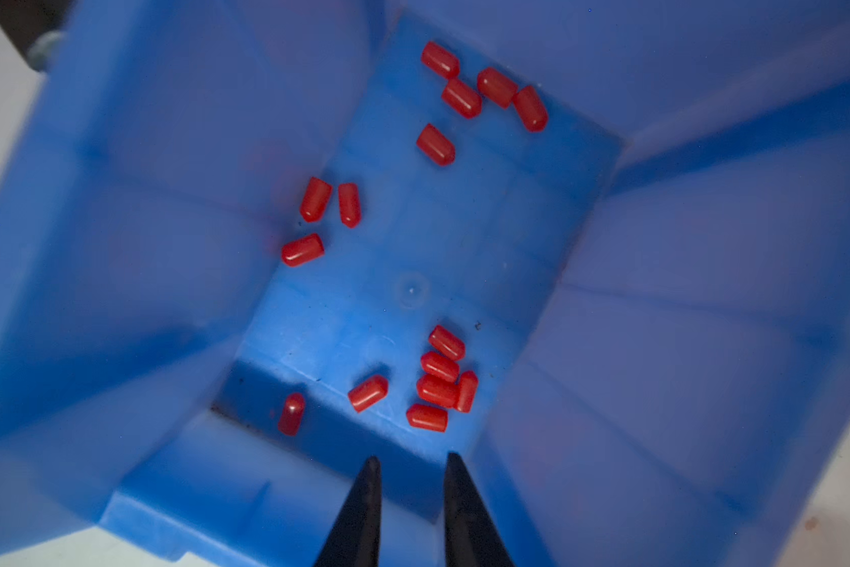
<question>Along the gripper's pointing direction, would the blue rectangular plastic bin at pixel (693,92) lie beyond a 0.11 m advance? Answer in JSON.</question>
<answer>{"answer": false}</answer>
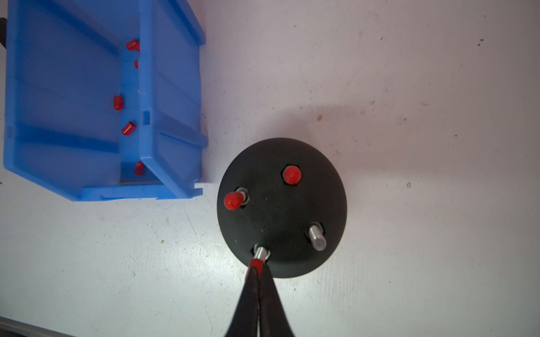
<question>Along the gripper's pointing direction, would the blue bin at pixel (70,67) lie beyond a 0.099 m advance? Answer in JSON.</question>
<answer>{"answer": true}</answer>
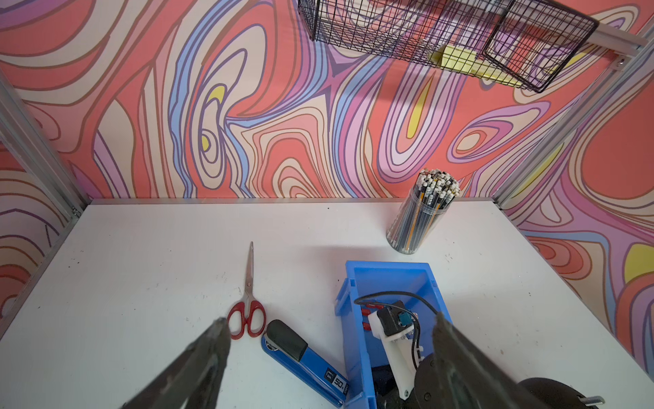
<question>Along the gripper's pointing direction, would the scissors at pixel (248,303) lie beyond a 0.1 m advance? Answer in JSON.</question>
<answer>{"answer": true}</answer>
